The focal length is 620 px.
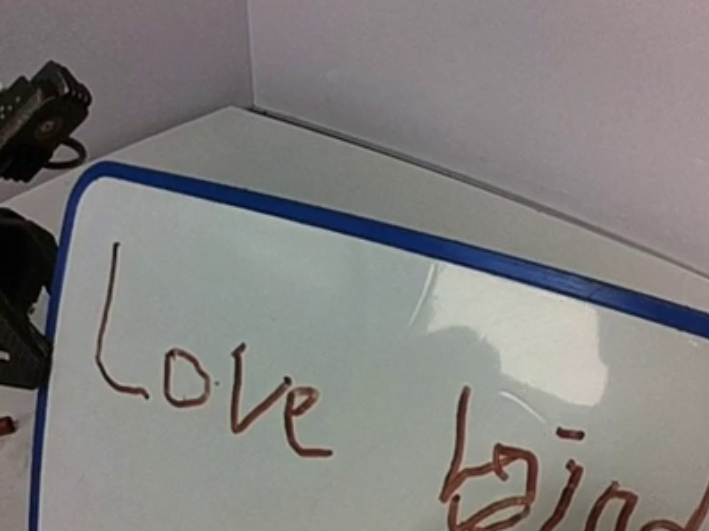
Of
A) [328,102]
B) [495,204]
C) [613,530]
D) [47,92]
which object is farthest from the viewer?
[328,102]

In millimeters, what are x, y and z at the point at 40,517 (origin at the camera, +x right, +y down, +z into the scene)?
(-135, 104, 224)

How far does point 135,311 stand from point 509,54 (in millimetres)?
515

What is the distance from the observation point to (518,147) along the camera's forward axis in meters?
0.64

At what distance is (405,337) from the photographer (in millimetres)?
158

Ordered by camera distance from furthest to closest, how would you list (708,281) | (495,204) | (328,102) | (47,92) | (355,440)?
1. (328,102)
2. (495,204)
3. (708,281)
4. (47,92)
5. (355,440)

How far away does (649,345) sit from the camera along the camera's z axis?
5.20 inches

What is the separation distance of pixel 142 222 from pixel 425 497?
12.6 centimetres

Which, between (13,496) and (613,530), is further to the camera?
(13,496)

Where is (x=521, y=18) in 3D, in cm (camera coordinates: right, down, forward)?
(16.4, -24.8, 56.8)

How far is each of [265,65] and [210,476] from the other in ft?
2.52

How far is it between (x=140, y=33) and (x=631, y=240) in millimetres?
632

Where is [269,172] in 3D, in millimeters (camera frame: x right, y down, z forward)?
(-93, -102, 669)

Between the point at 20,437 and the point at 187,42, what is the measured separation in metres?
0.60

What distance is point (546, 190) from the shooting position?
63.4 centimetres

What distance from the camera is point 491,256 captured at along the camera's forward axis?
0.15 meters

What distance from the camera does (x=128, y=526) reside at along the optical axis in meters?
0.20

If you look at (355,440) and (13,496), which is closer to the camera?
(355,440)

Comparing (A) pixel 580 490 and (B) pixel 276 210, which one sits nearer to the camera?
(A) pixel 580 490

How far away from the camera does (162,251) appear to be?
0.638 ft

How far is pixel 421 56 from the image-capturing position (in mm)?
671

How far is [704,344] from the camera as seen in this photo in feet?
0.41

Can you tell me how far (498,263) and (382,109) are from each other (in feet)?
2.06
